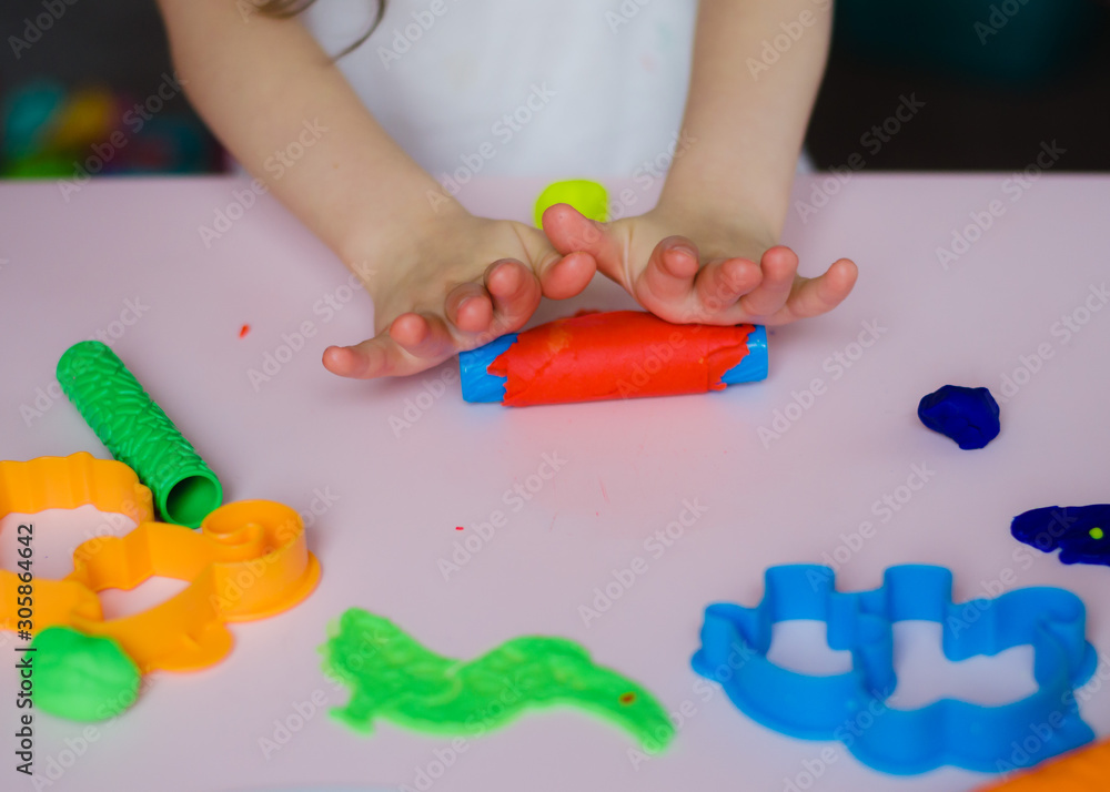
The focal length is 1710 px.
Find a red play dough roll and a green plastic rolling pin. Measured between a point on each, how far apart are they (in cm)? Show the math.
Red play dough roll: pixel (617, 359), depth ≈ 64.6 cm
Green plastic rolling pin: pixel (138, 432), depth ≈ 60.4 cm
Offset across the image ≈ 17.3 cm
Depth offset = 64.6 - 60.4 = 4.2 cm
Straight-line distance = √(offset across the image² + depth offset²) = √(17.3² + 4.2²) = 17.8 cm
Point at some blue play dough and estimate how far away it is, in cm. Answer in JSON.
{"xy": [961, 415], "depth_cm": 61.0}
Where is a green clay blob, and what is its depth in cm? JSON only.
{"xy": [477, 684], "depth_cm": 53.0}
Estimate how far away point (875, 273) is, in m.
0.724
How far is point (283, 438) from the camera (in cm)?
63.2
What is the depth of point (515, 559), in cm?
57.5
